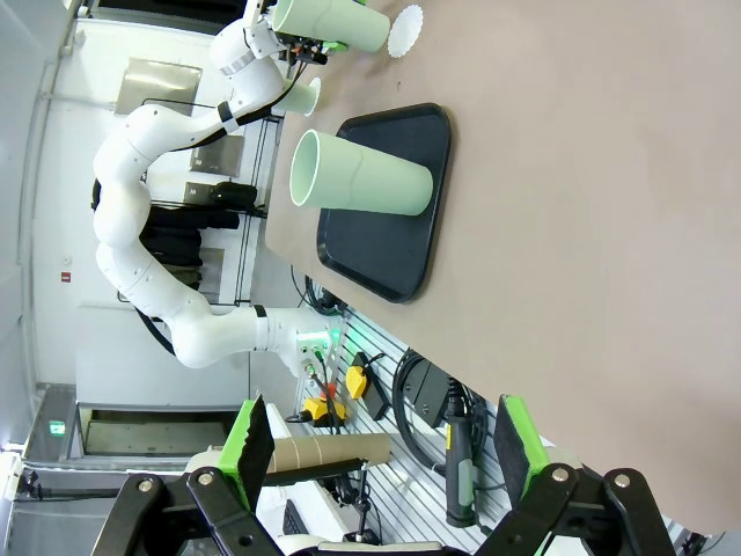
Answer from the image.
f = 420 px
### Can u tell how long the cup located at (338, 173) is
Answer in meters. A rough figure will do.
0.17 m.

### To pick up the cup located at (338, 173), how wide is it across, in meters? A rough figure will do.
0.07 m.

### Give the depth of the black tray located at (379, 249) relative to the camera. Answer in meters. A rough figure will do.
0.61 m.

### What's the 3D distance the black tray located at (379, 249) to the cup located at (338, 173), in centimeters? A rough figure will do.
20 cm.

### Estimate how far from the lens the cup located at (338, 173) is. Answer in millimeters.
431 mm.

